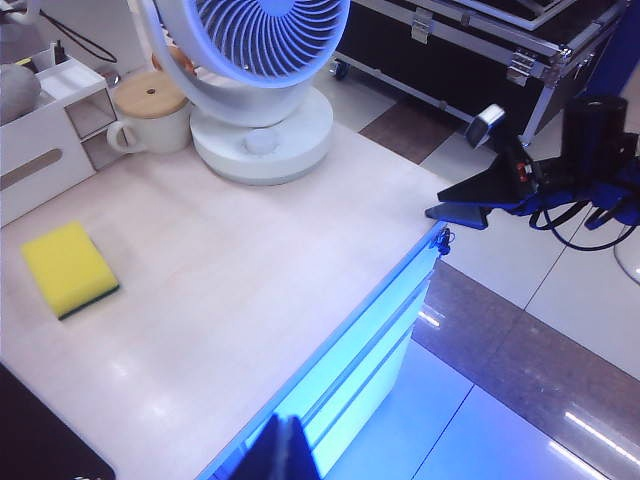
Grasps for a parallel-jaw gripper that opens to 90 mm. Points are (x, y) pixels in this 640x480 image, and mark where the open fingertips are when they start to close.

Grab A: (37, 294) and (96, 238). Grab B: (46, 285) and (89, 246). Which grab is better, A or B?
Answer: A

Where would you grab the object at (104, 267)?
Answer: [[32, 292], [110, 253]]

